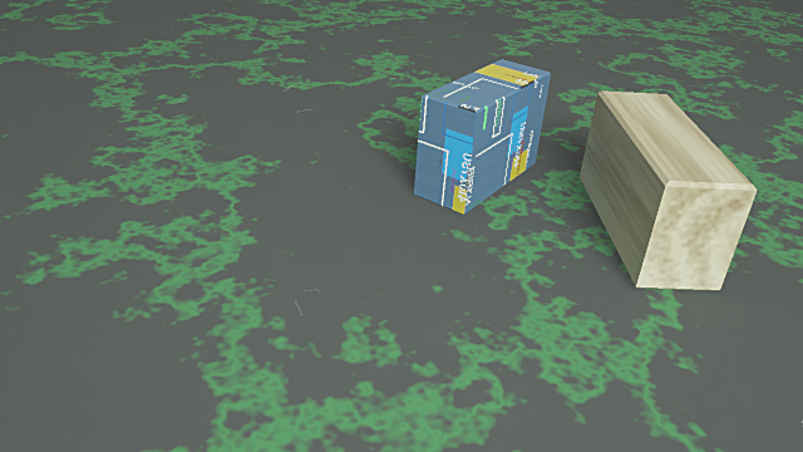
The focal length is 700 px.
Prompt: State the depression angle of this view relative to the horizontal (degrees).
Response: 31°

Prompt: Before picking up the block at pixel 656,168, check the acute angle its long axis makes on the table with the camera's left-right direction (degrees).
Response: 89°

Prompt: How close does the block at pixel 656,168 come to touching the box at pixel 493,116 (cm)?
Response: 2.3cm

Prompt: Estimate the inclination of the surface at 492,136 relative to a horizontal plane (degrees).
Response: 90°

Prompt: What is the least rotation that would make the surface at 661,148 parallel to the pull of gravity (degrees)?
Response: 90°

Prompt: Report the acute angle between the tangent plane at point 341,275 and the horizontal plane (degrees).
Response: 0°

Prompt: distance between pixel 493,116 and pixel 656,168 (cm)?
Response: 6.9cm

